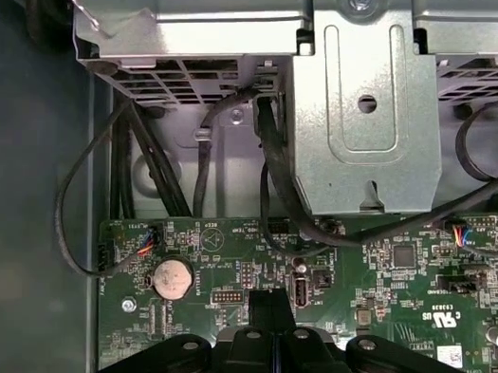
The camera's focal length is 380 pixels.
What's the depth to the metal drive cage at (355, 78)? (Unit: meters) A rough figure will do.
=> approx. 0.12 m
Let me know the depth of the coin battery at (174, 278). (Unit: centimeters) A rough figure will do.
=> approx. 19 cm
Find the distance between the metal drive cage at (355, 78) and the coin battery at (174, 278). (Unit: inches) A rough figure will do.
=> approx. 5 in
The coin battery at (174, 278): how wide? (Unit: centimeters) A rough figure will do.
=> approx. 2 cm
